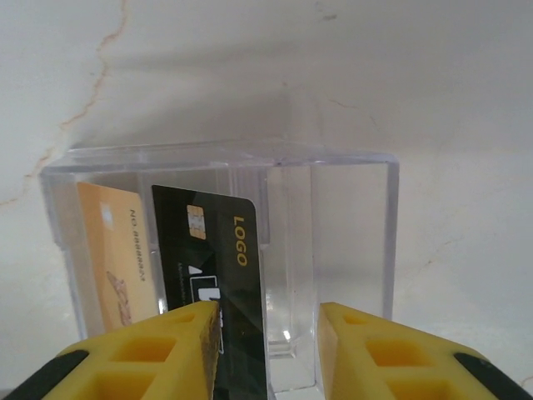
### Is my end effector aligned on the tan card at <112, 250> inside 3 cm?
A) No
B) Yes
A

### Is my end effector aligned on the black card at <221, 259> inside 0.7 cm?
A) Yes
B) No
B

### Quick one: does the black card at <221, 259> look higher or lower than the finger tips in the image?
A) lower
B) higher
B

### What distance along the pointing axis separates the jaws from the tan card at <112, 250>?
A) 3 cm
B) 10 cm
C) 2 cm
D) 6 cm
A

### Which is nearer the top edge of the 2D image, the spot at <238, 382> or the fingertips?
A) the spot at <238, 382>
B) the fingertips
B

